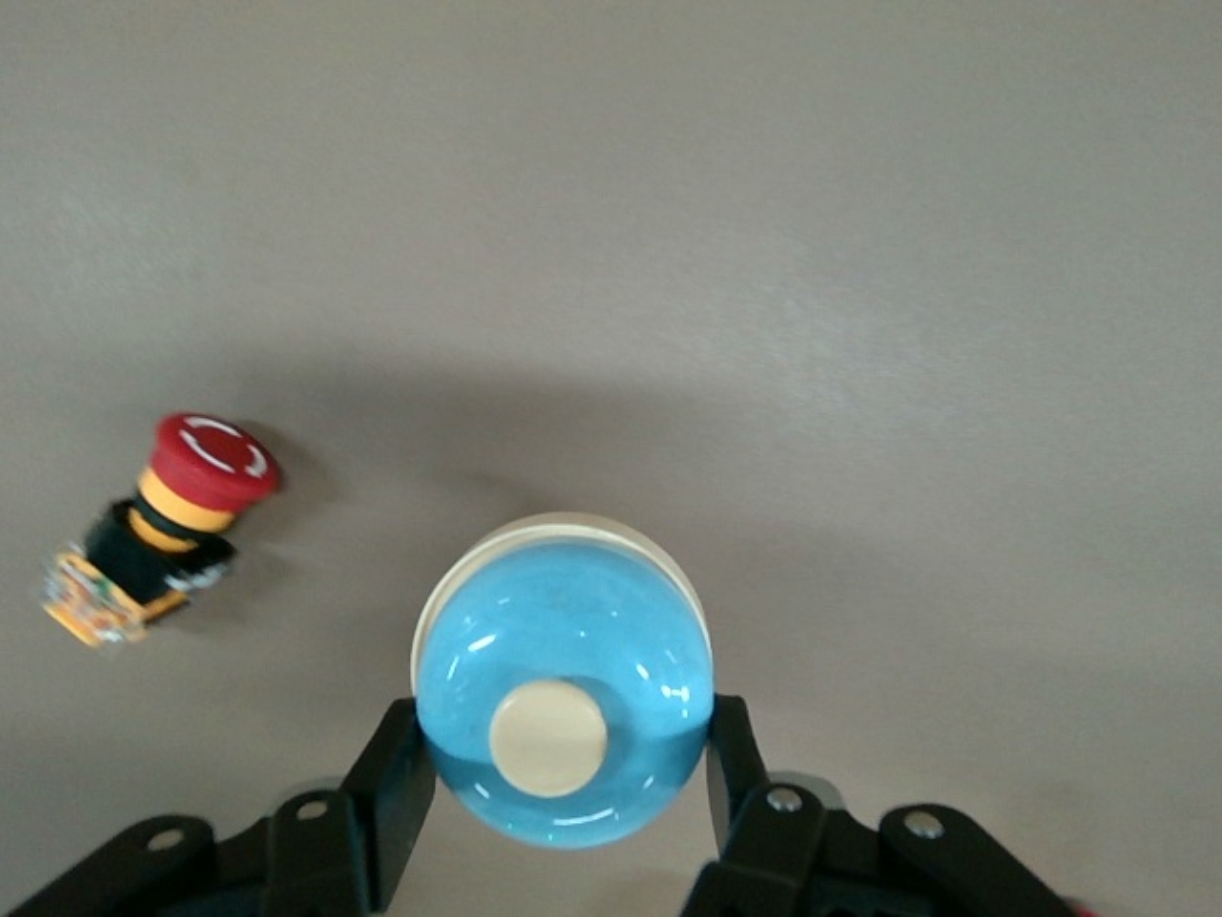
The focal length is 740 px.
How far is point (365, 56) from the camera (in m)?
0.239
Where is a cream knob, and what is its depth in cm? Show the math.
Pixel: (550, 738)
Edges: (489, 739), (606, 739)
Size in the image = 606 - 489 = 117 px
True size ~ 2.0 cm
Depth = focal length * true size / size in the image = 740 * 2.0 / 117 = 12.6 cm
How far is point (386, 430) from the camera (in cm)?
25.3
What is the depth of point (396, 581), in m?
0.258
